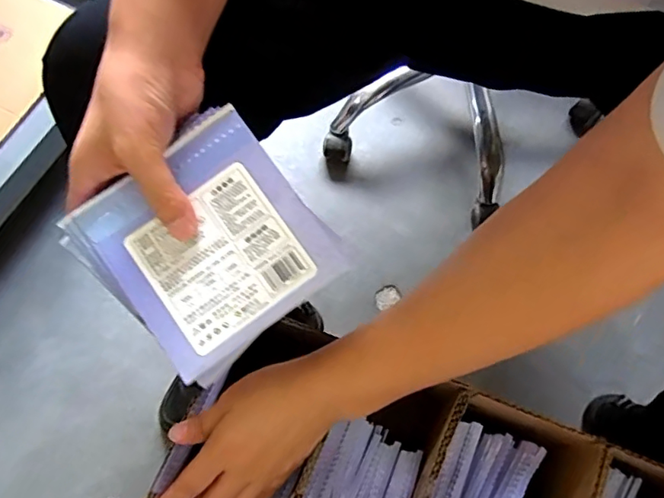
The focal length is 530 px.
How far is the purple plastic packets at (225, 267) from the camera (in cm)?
34.8
